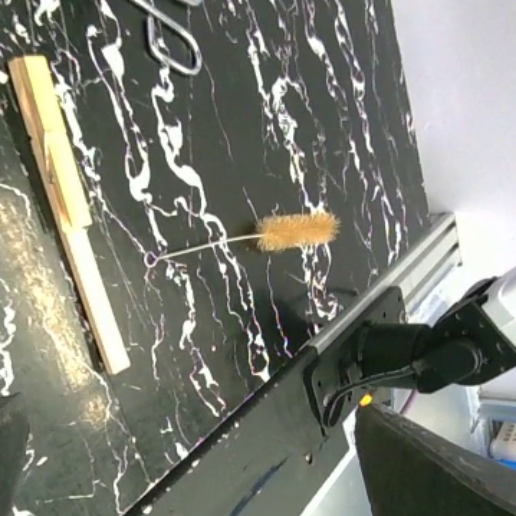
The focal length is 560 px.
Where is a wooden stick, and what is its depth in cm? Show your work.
Location: (30, 74)
Opposite edges: (25, 56), (117, 373)
Span in pixels = sqrt((117 - 25)^2 + (373 - 56)^2) = 330 px
True span ≈ 17.6 cm
Depth = focal length * true span / span in pixels = 560 * 17.6 / 330 = 29.9 cm
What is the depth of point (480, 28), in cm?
61.7
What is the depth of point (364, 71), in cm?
56.8
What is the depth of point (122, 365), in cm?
33.5
